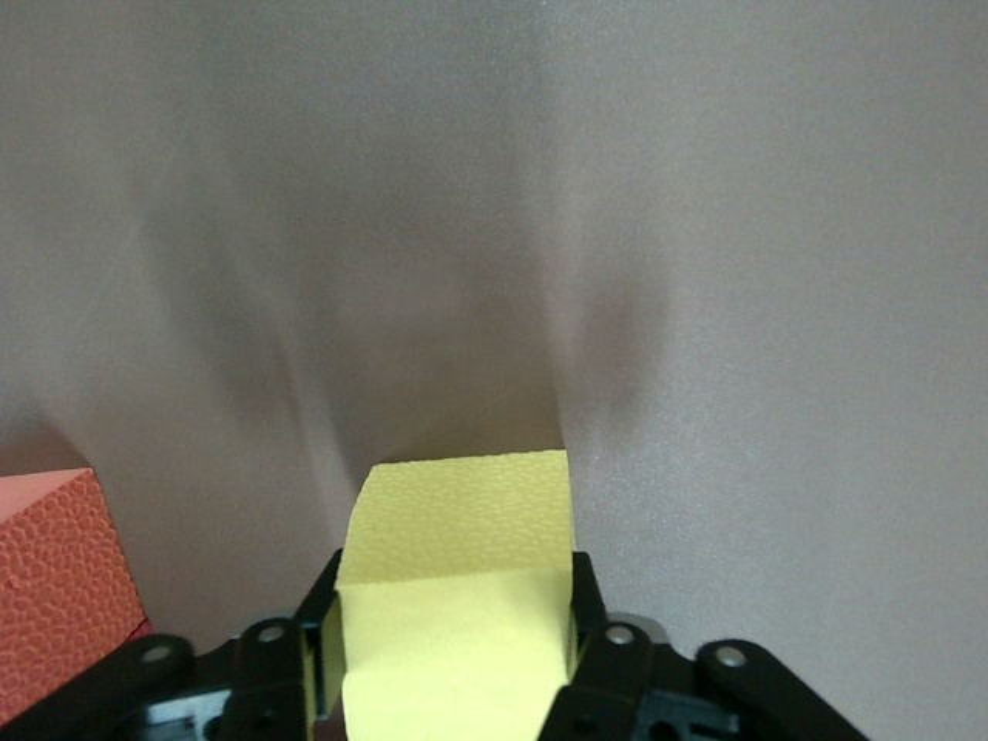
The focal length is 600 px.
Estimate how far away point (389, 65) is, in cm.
15.3
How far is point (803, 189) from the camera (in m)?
0.15
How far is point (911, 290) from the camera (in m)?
0.16
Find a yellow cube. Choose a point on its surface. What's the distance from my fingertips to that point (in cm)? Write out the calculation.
Where the fingertips would meet: pixel (461, 603), depth ~ 16.4 cm
Yellow cube: pixel (459, 602), depth ~ 13.1 cm
Ahead = object depth - fingertip depth = 13.1 - 16.4 = -3.3 cm
Right of the fingertips ~ 0.2 cm
Down from the fingertips ~ -1.3 cm
Straight-line distance = sqrt(ahead**2 + right**2 + down**2) = sqrt((-3.3)**2 + 0.2**2 + (-1.3)**2) = 3.6 cm
